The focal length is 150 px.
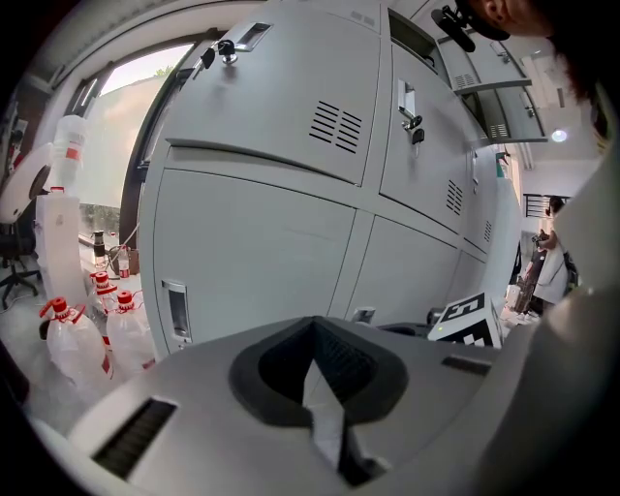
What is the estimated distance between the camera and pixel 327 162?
16.5cm

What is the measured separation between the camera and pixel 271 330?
0.271 ft

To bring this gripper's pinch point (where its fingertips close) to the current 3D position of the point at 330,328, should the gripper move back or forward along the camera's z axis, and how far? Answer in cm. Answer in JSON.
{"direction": "back", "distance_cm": 2.4}

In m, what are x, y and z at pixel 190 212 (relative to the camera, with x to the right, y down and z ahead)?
(-0.144, -0.041, 0.142)

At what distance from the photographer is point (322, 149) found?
16.0 centimetres

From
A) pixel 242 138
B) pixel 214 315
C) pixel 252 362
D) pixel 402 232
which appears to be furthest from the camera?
pixel 402 232

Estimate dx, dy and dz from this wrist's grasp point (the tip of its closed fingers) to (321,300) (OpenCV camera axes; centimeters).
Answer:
(0.6, 2.3, 9.0)

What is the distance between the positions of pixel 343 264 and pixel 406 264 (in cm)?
12.3

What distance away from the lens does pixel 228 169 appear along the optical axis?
0.143 metres

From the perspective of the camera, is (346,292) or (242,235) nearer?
(242,235)

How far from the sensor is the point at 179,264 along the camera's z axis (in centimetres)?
14.9

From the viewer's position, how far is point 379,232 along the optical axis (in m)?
0.201

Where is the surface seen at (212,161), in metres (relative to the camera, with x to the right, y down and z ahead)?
(-0.116, -0.101, 0.137)

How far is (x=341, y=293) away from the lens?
8.07 inches

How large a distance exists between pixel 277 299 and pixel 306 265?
60mm

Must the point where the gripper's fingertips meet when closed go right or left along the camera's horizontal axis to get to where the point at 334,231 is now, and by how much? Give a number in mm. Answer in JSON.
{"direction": "right", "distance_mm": 22}

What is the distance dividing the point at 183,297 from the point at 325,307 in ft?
0.660

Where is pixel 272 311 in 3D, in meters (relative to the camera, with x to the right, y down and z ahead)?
(-0.053, 0.088, 0.187)

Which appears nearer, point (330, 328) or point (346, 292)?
point (330, 328)

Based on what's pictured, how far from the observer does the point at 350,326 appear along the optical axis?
8.9 centimetres

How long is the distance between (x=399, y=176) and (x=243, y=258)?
0.251 meters

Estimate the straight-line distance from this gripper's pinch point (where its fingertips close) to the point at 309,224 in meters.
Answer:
0.106

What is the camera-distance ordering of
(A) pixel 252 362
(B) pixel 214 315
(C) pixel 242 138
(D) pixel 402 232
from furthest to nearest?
1. (D) pixel 402 232
2. (B) pixel 214 315
3. (C) pixel 242 138
4. (A) pixel 252 362

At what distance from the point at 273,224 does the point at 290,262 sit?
51mm

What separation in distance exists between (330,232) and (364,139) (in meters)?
0.142

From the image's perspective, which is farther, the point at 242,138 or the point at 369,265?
the point at 369,265

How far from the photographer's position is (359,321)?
22.5 cm
